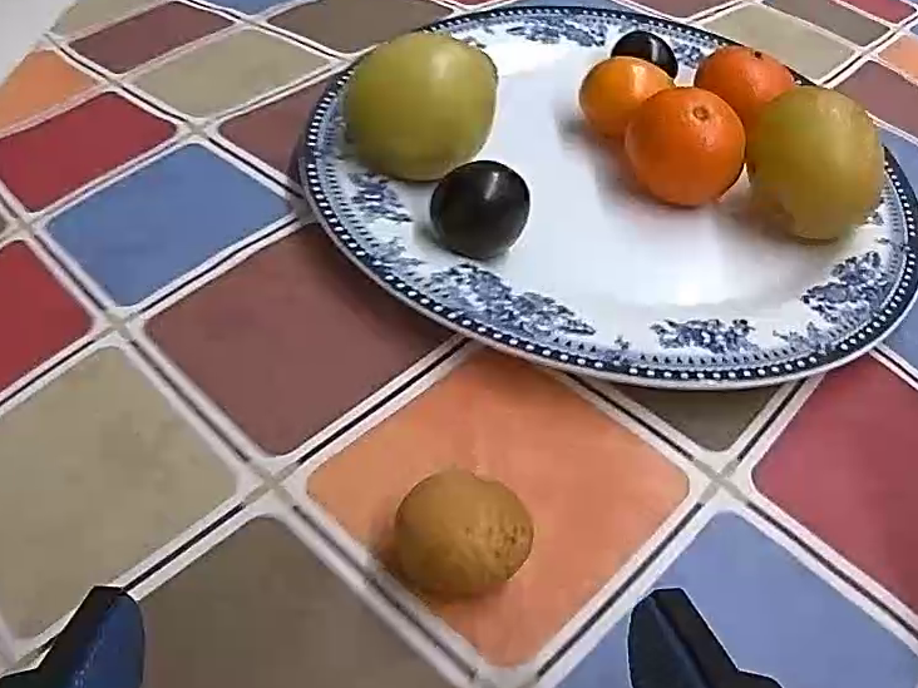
Query: In this picture, how far from the camera is the small speckled brown fruit at pixel (462,538)?
Result: around 147 mm
Query: In this picture, how far from the camera is the orange at pixel (685,142)?
Result: around 217 mm
Query: In this picture, how far from the camera is the blue-patterned white plate at pixel (616,283)?
Result: around 214 mm
Query: width of the small speckled brown fruit at pixel (462,538)?
Result: around 27 mm
